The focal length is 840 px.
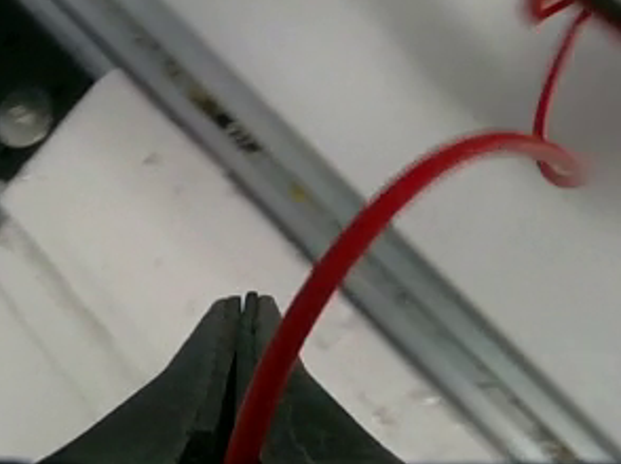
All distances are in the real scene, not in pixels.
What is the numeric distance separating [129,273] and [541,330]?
176 millimetres

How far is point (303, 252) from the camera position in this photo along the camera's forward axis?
349mm

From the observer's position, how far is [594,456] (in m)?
0.310

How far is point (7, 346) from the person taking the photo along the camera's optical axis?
15.28 inches

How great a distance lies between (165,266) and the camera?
0.365 meters

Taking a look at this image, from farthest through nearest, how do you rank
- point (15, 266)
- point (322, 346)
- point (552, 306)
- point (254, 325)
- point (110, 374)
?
1. point (15, 266)
2. point (110, 374)
3. point (322, 346)
4. point (552, 306)
5. point (254, 325)

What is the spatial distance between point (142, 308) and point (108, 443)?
0.946ft

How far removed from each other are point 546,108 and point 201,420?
26.6cm

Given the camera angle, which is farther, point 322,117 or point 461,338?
point 322,117

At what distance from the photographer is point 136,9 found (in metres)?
0.385

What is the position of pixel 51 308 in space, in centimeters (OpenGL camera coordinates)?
(-12.0, -3.6, -38.4)

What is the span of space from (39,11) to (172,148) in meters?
0.105

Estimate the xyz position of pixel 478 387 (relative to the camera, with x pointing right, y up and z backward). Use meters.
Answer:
(0.064, -0.059, -0.323)

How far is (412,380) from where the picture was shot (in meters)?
0.329

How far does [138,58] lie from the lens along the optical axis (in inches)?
15.06

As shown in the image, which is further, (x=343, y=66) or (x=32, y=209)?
(x=32, y=209)

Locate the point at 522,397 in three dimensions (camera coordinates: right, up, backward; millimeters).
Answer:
(79, -62, -319)

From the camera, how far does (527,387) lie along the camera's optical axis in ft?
1.048

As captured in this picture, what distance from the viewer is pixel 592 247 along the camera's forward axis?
0.318 m

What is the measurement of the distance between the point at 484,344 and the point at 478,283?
24 millimetres

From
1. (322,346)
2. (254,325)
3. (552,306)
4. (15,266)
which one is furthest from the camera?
(15,266)

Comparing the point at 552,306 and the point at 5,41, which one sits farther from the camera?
the point at 5,41

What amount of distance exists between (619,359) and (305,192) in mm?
138
